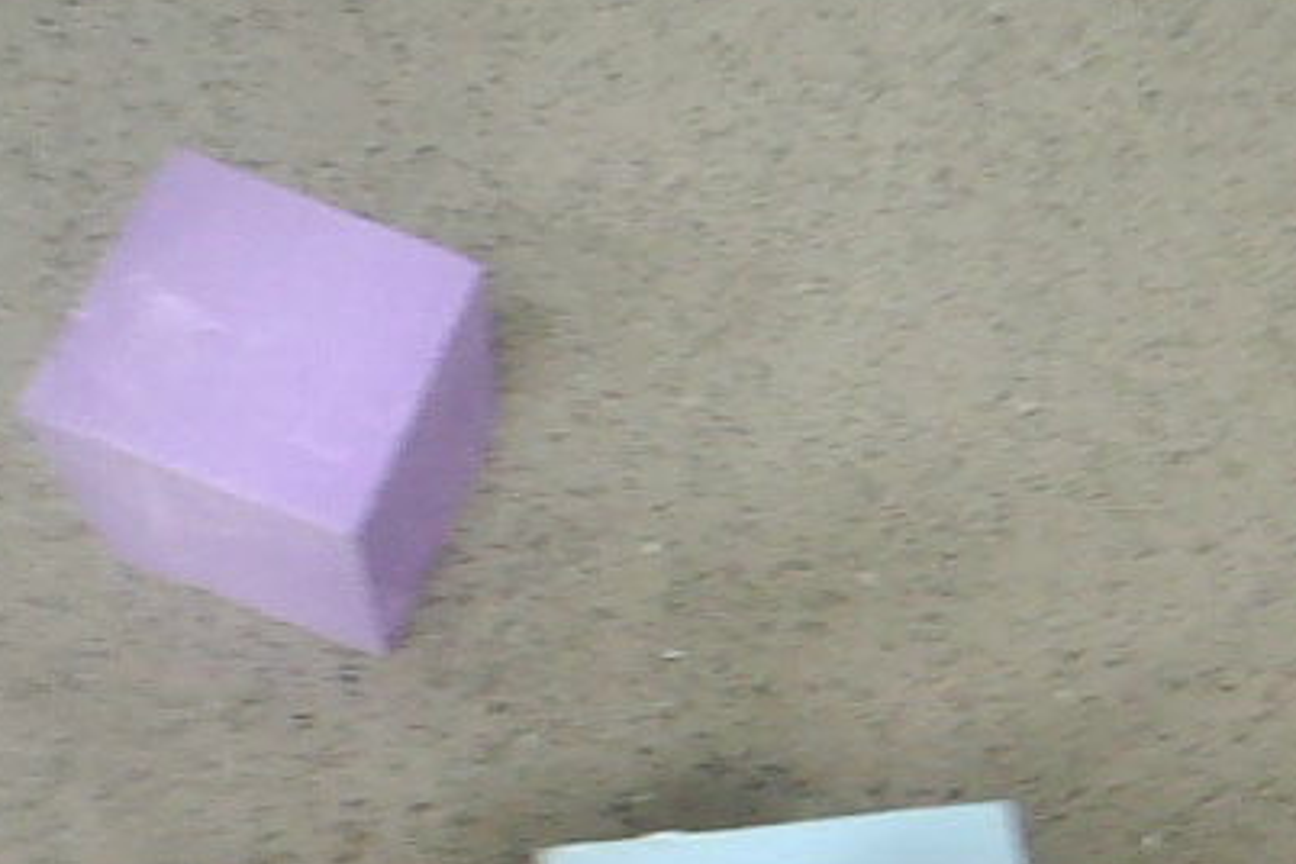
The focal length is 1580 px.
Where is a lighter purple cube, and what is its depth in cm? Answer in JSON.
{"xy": [262, 404], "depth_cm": 27.0}
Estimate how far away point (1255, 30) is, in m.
0.421
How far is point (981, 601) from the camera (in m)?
0.348
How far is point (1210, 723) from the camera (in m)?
0.347
